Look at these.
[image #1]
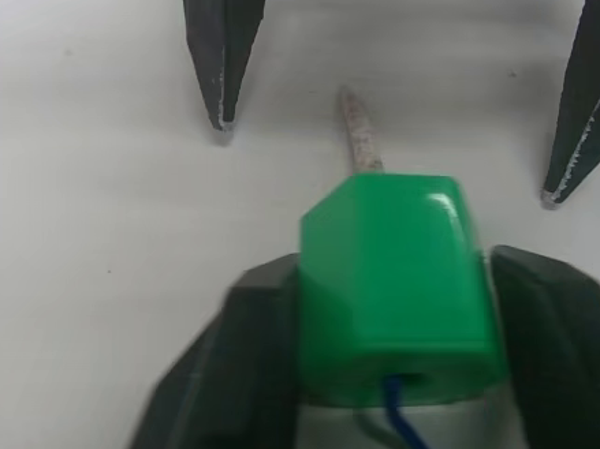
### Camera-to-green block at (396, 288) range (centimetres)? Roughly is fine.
8

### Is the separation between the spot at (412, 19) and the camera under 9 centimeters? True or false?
False.

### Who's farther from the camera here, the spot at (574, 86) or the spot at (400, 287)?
spot at (574, 86)

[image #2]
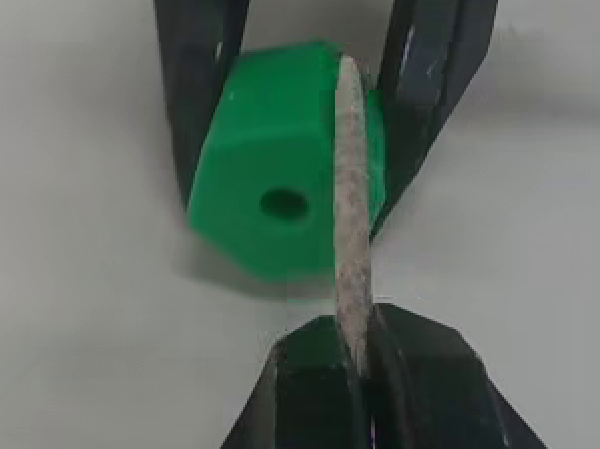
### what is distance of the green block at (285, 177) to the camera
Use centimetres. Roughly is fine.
13

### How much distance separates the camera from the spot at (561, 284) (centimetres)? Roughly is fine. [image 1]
7

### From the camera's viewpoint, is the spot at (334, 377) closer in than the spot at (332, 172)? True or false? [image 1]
True.

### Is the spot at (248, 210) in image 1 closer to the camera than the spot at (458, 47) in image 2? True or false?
True.

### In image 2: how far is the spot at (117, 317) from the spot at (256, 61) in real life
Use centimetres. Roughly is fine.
5

